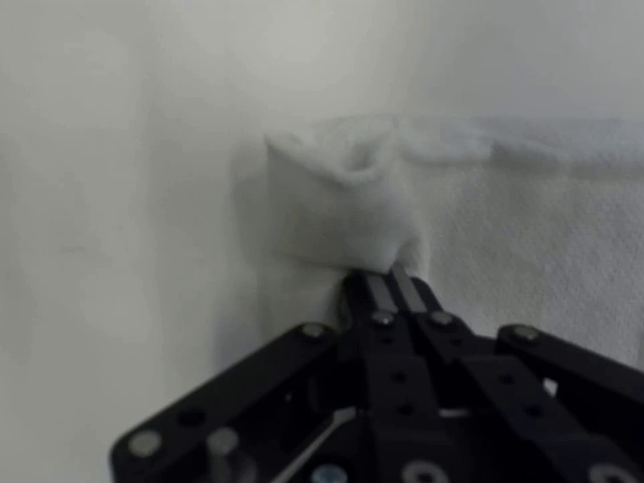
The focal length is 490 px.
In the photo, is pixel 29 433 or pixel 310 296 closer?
pixel 310 296

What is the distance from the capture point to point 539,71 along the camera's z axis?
0.541 ft

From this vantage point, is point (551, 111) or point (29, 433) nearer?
point (551, 111)

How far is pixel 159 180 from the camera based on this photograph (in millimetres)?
179

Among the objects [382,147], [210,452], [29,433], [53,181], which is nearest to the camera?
[210,452]

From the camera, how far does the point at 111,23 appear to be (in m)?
0.167

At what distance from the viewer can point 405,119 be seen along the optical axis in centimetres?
16.7

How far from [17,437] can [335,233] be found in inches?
6.80

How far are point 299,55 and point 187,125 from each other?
0.152 feet

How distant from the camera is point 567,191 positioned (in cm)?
16.5

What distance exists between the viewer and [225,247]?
184mm

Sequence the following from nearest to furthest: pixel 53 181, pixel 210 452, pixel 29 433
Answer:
pixel 210 452 < pixel 53 181 < pixel 29 433

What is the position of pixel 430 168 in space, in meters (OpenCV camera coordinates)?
(0.035, -0.024, 0.163)

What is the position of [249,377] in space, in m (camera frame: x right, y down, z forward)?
(-0.015, 0.029, 0.103)

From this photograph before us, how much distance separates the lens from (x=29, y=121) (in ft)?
0.578

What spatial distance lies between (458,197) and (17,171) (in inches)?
6.38

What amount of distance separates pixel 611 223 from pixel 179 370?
16.6 cm

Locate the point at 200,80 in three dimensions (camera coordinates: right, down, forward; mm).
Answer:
(-42, -56, 170)

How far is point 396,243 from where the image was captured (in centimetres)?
16.3

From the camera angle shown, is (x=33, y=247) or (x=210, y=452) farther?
(x=33, y=247)

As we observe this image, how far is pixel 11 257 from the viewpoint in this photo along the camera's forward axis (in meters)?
0.189

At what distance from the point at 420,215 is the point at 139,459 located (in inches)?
4.56
